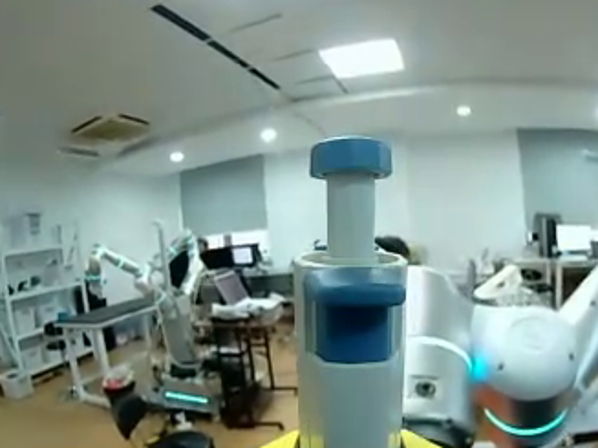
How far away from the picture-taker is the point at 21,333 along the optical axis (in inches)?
132.26

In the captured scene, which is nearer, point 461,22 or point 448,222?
point 461,22

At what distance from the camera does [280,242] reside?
5.783 m

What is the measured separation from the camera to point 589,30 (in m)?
2.004

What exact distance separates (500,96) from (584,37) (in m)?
1.375

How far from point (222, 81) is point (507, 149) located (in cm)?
377.7

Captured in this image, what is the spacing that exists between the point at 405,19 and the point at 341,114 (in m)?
1.858

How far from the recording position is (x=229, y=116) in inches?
161.98

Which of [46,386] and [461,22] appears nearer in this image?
[461,22]

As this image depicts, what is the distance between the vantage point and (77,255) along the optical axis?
442.1 centimetres

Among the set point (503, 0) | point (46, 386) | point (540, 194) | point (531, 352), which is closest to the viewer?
point (531, 352)

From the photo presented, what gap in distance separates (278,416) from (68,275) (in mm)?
3464

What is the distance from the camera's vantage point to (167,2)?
6.227 feet

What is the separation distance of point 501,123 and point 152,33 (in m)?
4.212

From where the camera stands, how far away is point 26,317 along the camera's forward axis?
3489 mm

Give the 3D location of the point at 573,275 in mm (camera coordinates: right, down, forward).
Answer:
(3675, 561, 4271)

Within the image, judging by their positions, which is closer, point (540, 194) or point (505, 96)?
point (505, 96)

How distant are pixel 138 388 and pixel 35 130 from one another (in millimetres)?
2704

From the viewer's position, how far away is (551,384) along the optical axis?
0.267m

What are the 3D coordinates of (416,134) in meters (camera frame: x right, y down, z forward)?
(1.562, -1.269, 5.085)

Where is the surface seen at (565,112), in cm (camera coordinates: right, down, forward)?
(309.3, -149.4, 373.5)

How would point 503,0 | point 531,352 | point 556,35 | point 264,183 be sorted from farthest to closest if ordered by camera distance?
point 264,183 → point 556,35 → point 503,0 → point 531,352

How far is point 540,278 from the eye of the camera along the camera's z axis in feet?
12.601
